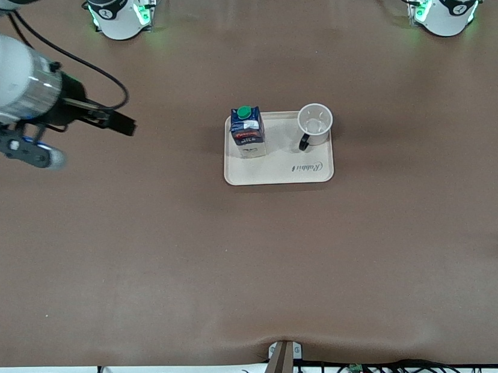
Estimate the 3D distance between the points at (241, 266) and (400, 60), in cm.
78.3
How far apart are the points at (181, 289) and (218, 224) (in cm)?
18.5
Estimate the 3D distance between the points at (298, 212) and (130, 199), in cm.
46.6
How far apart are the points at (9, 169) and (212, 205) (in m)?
0.60
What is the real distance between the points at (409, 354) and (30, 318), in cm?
93.9
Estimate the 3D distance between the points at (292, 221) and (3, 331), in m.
0.77
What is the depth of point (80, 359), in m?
0.96
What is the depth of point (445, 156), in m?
1.12
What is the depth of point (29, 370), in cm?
95.6
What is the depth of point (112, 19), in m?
1.20
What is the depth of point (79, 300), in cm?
100.7
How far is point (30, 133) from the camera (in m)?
1.18
